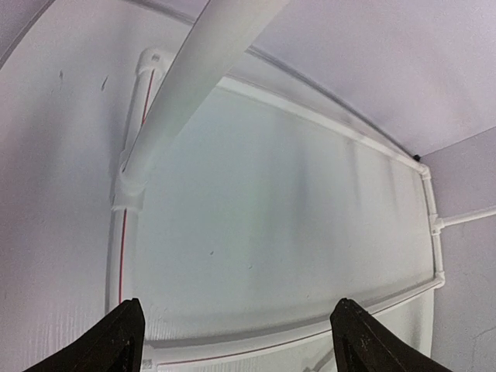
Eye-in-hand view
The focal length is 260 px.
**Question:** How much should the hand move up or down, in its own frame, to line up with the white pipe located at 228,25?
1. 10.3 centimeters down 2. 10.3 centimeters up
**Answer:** 2.

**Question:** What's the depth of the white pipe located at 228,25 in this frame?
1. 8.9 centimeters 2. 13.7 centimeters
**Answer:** 1.

